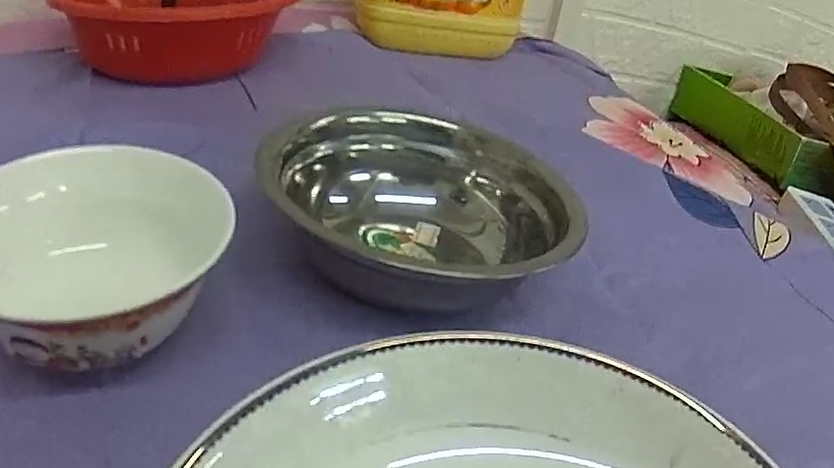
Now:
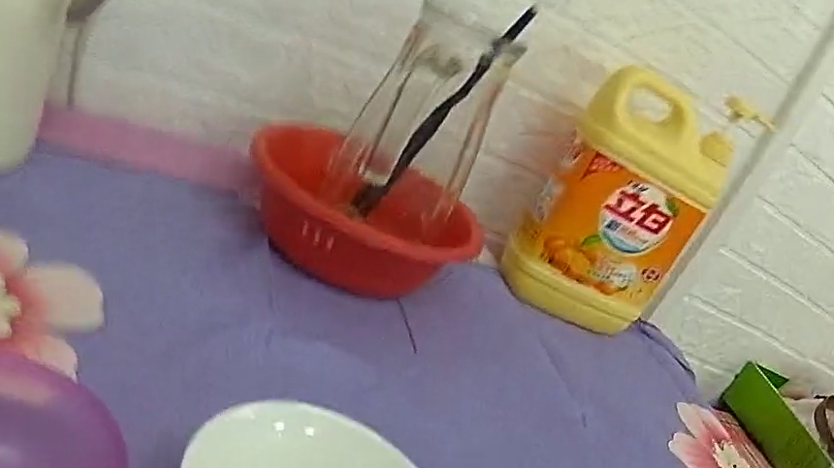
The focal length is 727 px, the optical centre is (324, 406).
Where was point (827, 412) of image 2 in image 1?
[782, 92]
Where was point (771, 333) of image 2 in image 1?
[697, 32]
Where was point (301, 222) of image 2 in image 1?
[103, 35]
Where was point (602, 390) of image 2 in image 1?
[490, 99]
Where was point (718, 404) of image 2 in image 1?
[668, 119]
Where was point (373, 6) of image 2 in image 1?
out of view
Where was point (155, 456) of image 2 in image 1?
out of view
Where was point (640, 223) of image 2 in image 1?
out of view
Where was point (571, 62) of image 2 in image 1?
out of view
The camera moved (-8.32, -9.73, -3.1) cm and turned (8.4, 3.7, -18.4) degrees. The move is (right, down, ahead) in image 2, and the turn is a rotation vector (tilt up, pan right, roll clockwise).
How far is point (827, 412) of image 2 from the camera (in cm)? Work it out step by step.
Match in image 1: (782, 92)
Lens distortion: too large to triangulate
Depth by eye ≈ 78.6 cm
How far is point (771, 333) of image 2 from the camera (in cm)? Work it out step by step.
Match in image 1: (697, 32)
Lens distortion: too large to triangulate
Depth by eye ≈ 85.0 cm
